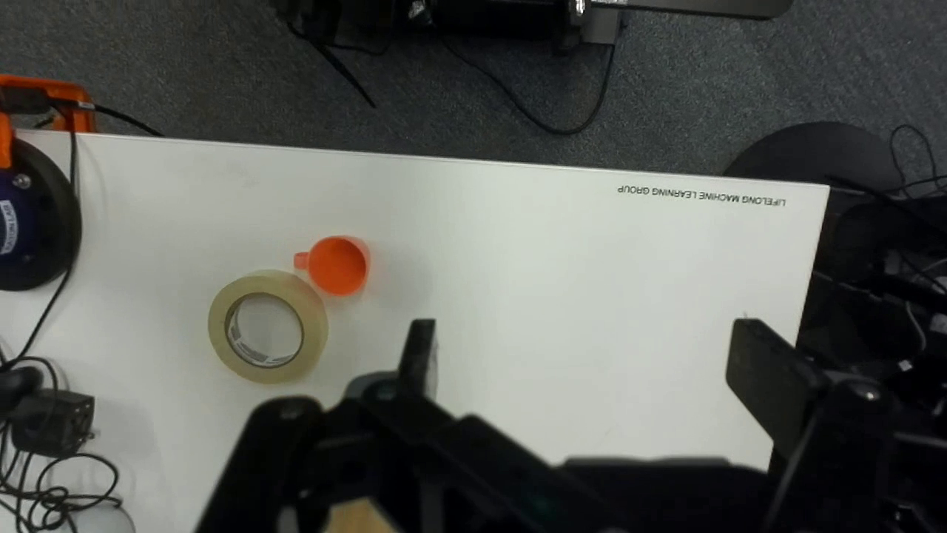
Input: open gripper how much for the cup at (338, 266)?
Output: The real-world width of the cup at (338, 266) is close to 7.7 centimetres.
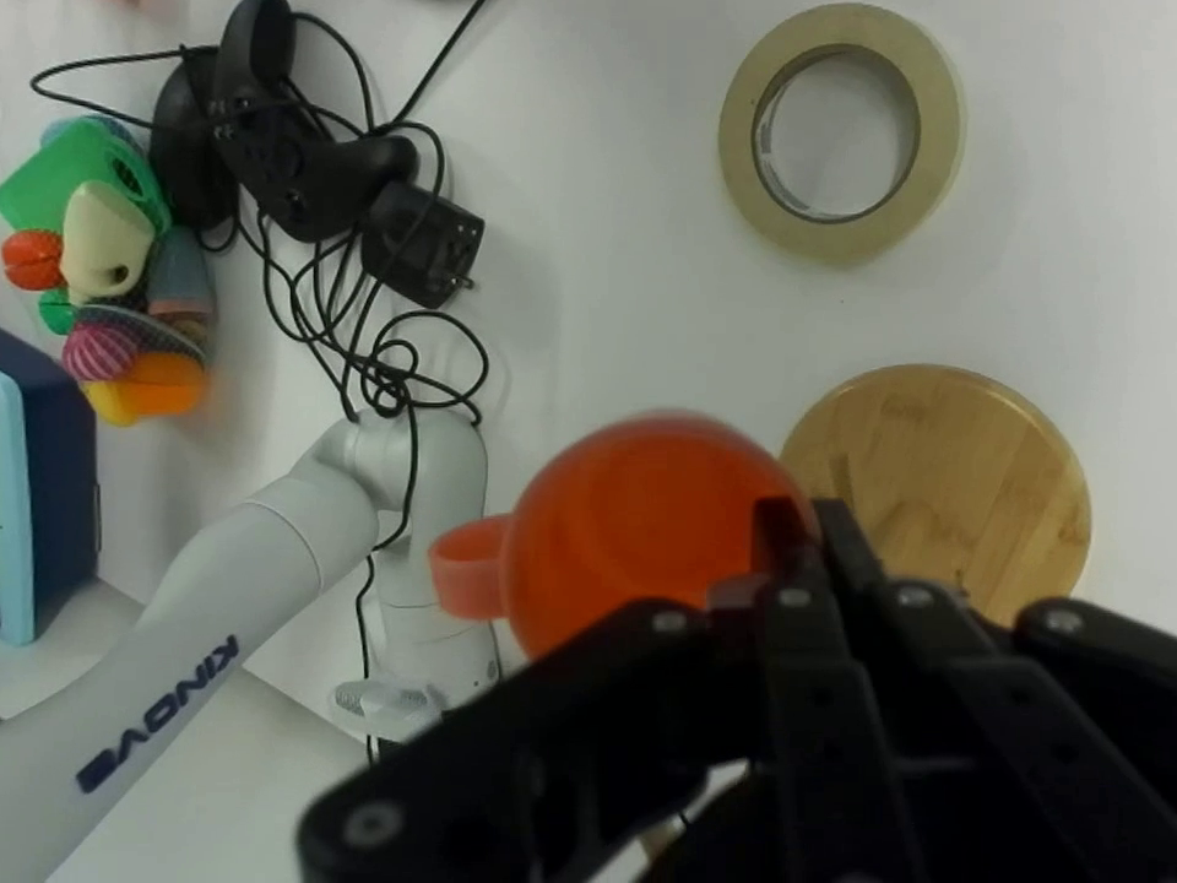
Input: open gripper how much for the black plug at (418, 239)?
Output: The real-world width of the black plug at (418, 239) is close to 6.7 centimetres.
